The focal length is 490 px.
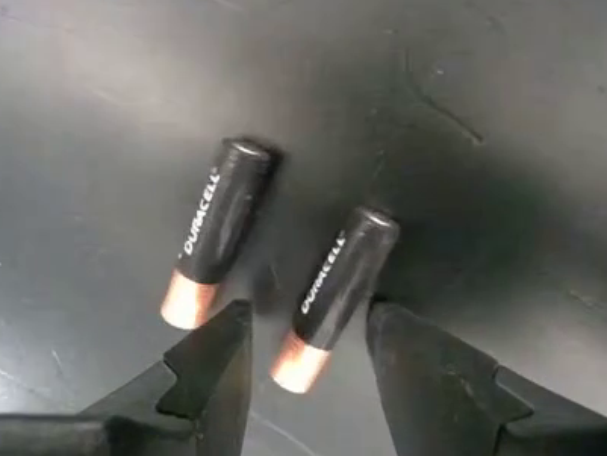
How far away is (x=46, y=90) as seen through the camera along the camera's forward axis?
11.2cm

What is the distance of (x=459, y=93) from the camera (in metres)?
0.099

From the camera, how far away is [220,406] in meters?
0.066

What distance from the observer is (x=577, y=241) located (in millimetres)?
103

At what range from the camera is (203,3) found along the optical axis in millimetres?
102

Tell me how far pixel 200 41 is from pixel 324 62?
1.06 inches

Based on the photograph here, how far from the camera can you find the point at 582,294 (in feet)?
0.346

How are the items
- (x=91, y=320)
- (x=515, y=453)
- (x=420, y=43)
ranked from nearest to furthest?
(x=515, y=453) → (x=420, y=43) → (x=91, y=320)

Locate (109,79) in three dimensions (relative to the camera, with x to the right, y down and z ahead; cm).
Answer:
(-4.4, -3.4, 10.9)

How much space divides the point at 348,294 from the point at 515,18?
0.203 feet

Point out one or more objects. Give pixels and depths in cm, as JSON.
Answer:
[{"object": "dark battery", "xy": [332, 296], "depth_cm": 10.6}]

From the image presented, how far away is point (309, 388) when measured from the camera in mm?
123

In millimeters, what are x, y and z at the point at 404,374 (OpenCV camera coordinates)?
(18, 26, 86)

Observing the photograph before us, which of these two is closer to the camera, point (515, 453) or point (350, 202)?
point (515, 453)

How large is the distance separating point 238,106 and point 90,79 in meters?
0.036

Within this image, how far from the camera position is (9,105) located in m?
0.114

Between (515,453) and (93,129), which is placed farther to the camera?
(93,129)

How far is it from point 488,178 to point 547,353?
4.2 centimetres
